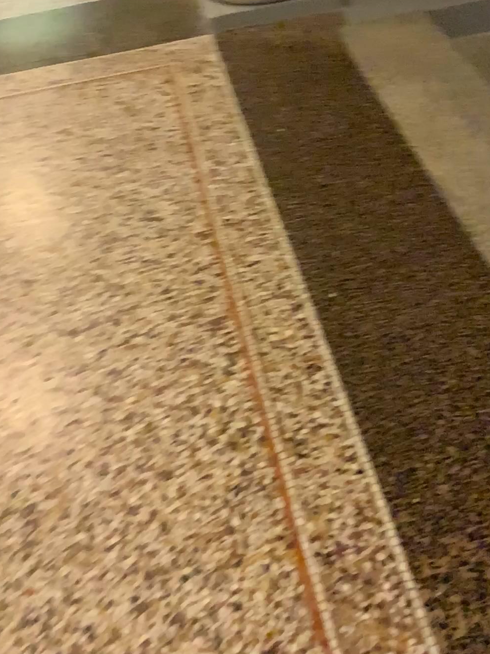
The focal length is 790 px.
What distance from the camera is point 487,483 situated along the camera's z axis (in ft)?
5.06

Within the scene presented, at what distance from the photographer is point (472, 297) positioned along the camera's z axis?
6.18 feet

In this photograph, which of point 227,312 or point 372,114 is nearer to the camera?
point 227,312

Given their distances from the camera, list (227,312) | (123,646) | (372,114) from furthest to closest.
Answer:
1. (372,114)
2. (227,312)
3. (123,646)

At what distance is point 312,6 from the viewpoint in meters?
3.10

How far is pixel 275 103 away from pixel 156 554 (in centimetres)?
165

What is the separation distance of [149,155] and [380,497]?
1.42 meters

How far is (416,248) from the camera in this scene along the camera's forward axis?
2.03 meters

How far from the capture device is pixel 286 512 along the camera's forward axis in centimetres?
156

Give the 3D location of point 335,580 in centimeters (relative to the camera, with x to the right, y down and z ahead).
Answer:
(16, 45, 145)

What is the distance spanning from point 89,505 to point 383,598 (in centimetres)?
60

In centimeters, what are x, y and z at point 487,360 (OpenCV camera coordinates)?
(54, 7, 175)

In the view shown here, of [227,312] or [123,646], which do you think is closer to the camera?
[123,646]

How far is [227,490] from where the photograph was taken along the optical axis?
1610 mm

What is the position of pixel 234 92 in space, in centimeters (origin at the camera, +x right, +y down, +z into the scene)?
(-4, -82, 272)

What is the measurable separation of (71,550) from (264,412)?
482 millimetres

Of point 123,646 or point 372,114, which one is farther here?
point 372,114

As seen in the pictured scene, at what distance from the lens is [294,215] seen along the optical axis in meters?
2.20

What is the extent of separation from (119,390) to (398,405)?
630 millimetres

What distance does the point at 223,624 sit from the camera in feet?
4.66

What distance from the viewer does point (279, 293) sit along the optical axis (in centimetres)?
198

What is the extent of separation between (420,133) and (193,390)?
46.0 inches

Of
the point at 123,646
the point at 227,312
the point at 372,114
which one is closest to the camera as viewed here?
the point at 123,646
